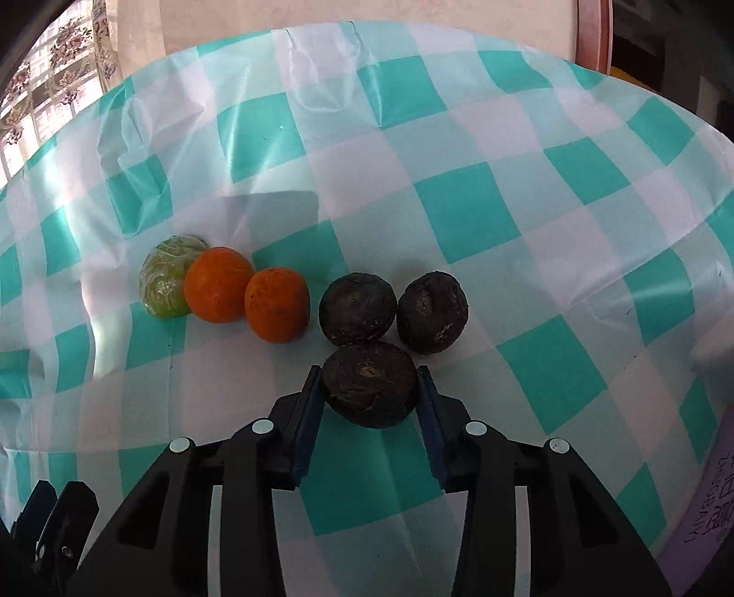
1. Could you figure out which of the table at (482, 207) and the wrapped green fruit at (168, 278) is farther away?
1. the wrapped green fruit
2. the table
2.
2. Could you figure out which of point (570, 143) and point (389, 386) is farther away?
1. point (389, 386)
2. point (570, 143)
2.
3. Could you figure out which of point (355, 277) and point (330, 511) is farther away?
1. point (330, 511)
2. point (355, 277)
2.
